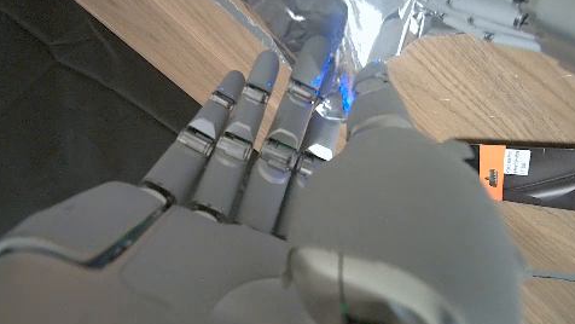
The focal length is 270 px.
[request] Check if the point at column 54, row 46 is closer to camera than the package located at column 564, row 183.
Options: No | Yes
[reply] No
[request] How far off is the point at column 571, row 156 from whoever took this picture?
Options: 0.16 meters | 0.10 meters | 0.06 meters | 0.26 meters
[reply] 0.26 meters
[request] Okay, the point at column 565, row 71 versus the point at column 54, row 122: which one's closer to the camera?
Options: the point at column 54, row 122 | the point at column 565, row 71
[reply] the point at column 565, row 71
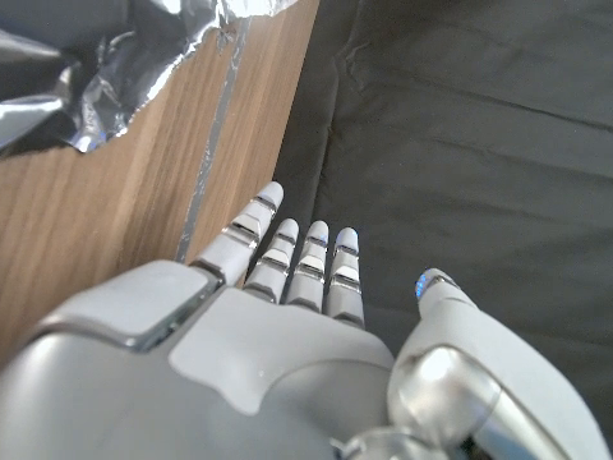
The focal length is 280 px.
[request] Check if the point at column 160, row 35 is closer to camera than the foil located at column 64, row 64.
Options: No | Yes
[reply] No
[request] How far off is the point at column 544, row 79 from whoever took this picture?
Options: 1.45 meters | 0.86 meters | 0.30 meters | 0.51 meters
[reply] 0.51 meters
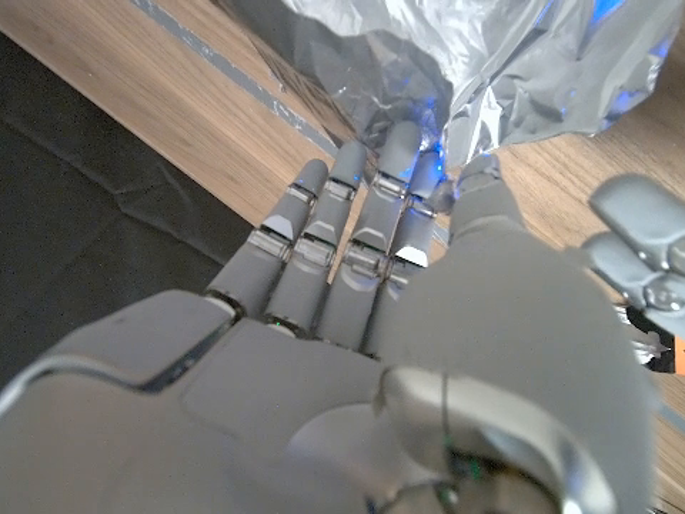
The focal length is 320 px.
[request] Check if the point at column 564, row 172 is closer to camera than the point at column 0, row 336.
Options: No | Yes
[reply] Yes
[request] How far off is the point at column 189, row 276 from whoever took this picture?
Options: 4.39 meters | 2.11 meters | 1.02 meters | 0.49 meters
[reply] 0.49 meters
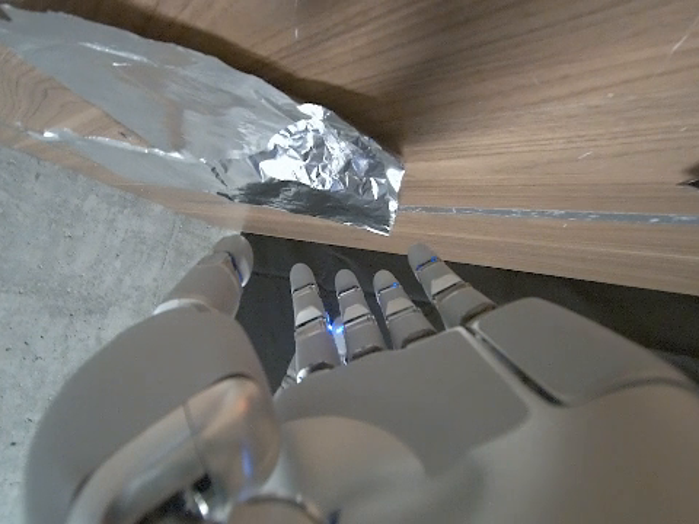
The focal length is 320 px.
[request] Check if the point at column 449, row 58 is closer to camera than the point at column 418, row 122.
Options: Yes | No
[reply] Yes
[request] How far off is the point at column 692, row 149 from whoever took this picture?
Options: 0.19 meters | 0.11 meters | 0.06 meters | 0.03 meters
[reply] 0.19 meters
